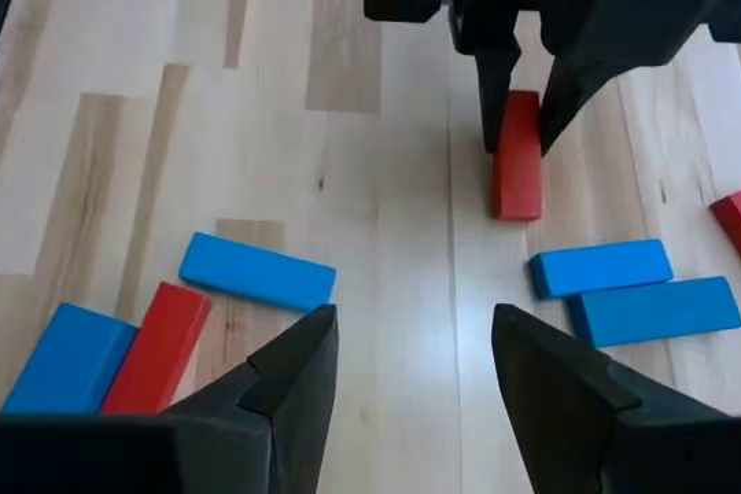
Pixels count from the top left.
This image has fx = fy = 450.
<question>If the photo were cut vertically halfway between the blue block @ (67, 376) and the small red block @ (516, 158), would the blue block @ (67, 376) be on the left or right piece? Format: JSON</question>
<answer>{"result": "left"}</answer>
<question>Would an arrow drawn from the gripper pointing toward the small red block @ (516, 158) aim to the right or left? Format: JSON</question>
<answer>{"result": "right"}</answer>
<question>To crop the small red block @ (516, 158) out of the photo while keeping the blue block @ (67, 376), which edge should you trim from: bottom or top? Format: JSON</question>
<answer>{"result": "top"}</answer>
